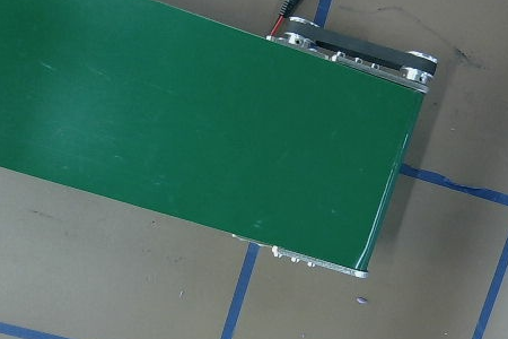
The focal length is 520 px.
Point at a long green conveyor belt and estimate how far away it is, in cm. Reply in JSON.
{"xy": [85, 84], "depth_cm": 38.0}
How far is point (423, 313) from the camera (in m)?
0.509
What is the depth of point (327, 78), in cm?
39.7
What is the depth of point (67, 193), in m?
0.455
